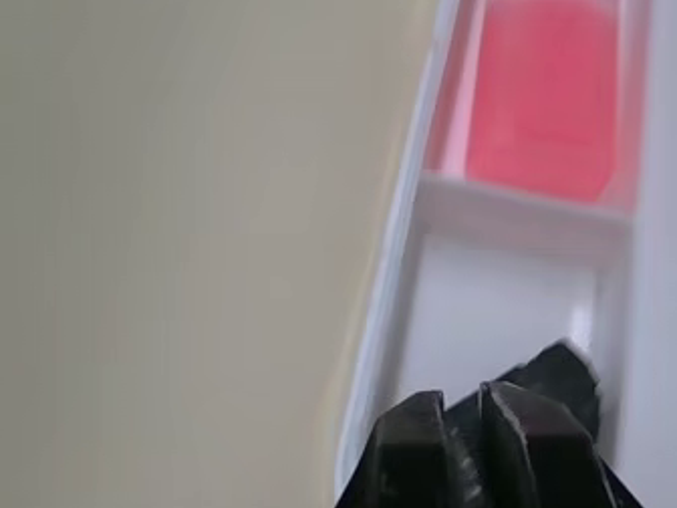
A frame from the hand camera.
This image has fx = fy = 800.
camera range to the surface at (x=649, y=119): 16 centimeters
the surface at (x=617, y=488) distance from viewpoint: 7 centimeters
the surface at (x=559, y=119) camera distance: 16 centimeters
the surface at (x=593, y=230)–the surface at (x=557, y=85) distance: 3 centimeters
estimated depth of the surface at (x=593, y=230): 15 centimeters
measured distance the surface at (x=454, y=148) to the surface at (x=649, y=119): 4 centimeters
